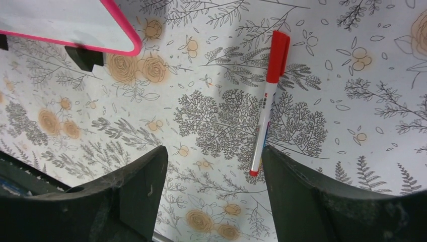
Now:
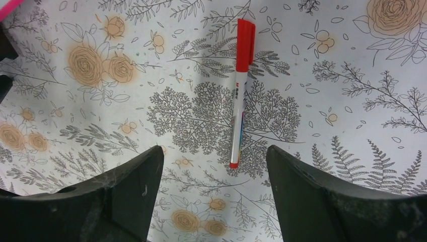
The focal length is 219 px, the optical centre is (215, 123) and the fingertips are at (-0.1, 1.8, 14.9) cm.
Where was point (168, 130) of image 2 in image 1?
[192, 132]
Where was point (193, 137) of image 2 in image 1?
[216, 141]
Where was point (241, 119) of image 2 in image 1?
[266, 129]
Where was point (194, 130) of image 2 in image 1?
[218, 135]
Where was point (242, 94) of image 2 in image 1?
[270, 104]
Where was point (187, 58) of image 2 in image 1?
[219, 64]
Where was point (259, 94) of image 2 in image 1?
[287, 106]
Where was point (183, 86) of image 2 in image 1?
[211, 91]
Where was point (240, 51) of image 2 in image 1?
[272, 62]
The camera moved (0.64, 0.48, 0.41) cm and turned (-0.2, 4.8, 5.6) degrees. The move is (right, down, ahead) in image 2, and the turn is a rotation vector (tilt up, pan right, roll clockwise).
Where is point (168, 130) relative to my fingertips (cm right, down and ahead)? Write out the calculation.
Match in image 1: (192, 132)
Lens distortion: small
Corrected for the turn = (192, 132) rotated by (0.2, -4.8, -5.6) degrees = (174, 134)
Shift in x = 174 - 168 = 6 px, too small to triangulate
Depth ≈ 23.7 cm
Right of the camera = (x - centre x) · depth / focal length = (168 - 215) · 23.7 / 219 = -5.1 cm
Down from the camera = (y - centre y) · depth / focal length = (130 - 123) · 23.7 / 219 = 0.8 cm
Offset = (right, down, depth) - fingertips = (-5.1, 0.8, 23.7) - (-0.1, 1.8, 14.9) = (-5.0, -1.0, 8.8) cm
Would closing now pinch that exact spot? no
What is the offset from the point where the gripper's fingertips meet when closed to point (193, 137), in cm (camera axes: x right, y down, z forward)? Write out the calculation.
Match in image 1: (216, 141)
Lens distortion: small
Corrected for the turn = (216, 141) rotated by (0.2, -4.8, -5.6) degrees = (199, 141)
Shift in x = 199 - 193 = 6 px, too small to triangulate
Depth ≈ 23.5 cm
Right of the camera = (x - centre x) · depth / focal length = (193 - 215) · 23.5 / 219 = -2.4 cm
Down from the camera = (y - centre y) · depth / focal length = (137 - 123) · 23.5 / 219 = 1.5 cm
Offset = (right, down, depth) - fingertips = (-2.4, 1.5, 23.5) - (-0.1, 1.8, 14.9) = (-2.3, -0.3, 8.6) cm
Would closing now pinch that exact spot? no
